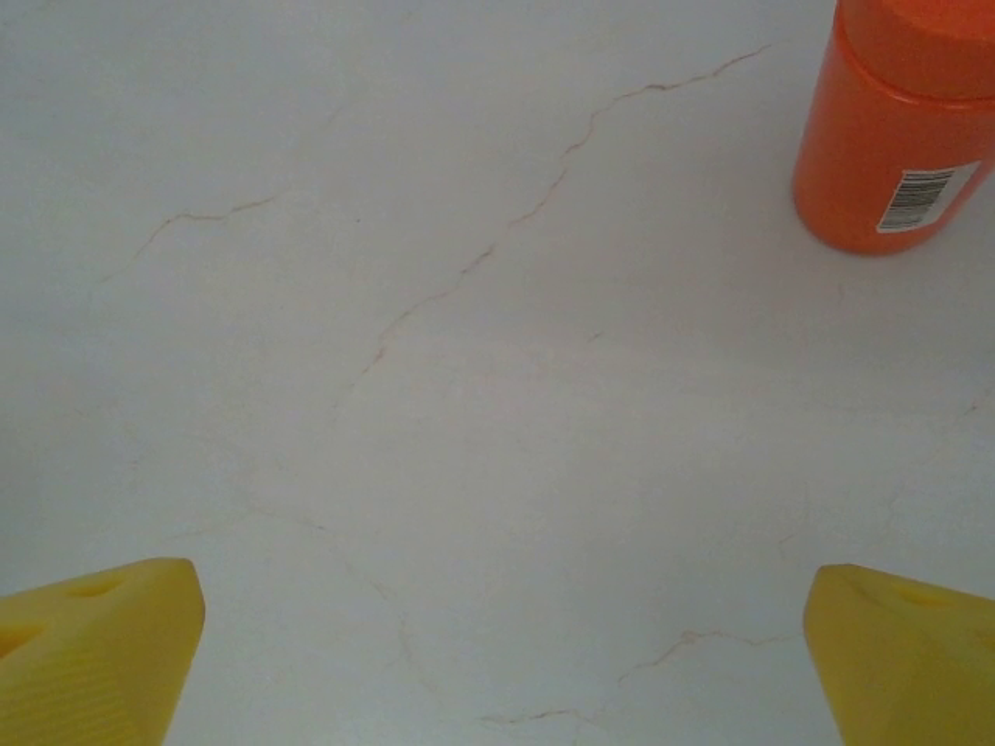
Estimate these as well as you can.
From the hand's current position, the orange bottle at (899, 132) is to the right.
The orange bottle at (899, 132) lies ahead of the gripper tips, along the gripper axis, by 8.7 cm.
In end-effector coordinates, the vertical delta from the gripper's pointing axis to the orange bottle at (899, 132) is 5.9 cm up.
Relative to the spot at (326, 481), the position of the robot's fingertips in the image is lower.
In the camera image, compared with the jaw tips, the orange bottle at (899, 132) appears higher.
